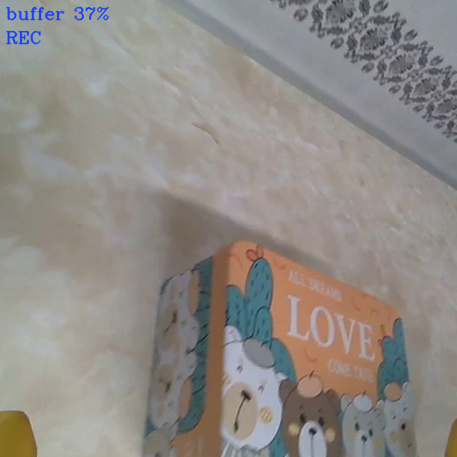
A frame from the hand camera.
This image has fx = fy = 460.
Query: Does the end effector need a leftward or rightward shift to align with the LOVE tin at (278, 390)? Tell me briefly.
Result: Aligning the TCP with the LOVE tin at (278, 390) requires a shift to the right.
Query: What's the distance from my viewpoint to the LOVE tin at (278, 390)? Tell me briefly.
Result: The LOVE tin at (278, 390) appears at a camera distance of 24.2 centimeters.
